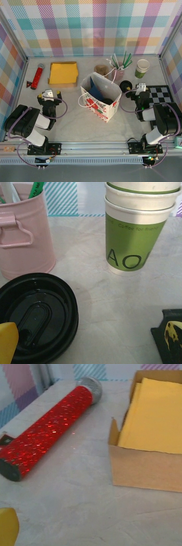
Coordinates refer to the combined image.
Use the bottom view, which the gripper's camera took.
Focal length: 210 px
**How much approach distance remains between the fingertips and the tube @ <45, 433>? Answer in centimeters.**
17.5 cm forward.

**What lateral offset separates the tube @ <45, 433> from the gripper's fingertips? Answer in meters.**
Roughly 0.094 m to the left.

